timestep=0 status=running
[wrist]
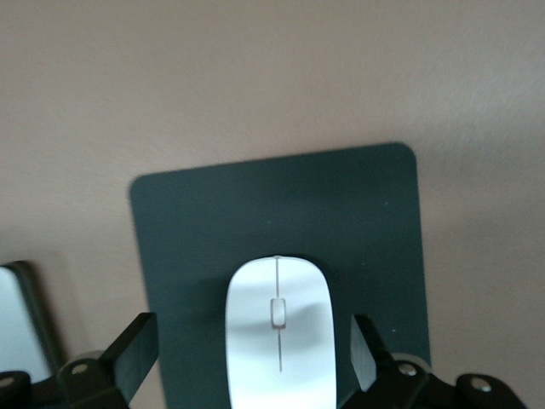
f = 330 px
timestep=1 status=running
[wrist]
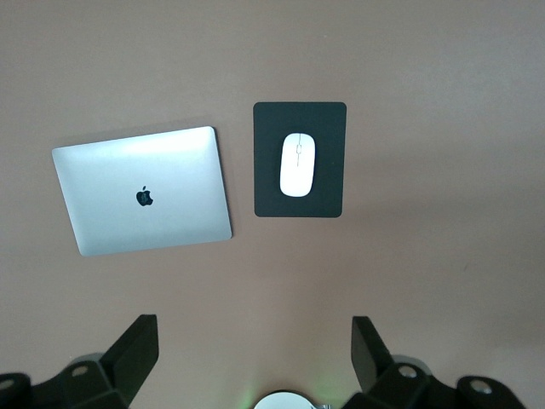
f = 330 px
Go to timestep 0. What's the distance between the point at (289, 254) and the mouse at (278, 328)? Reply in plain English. Roughly 4.1 centimeters in a straight line.
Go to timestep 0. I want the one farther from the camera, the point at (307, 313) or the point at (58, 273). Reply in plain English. The point at (58, 273) sits farther back.
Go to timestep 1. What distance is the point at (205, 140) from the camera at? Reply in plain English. About 58.8 centimeters from the camera.
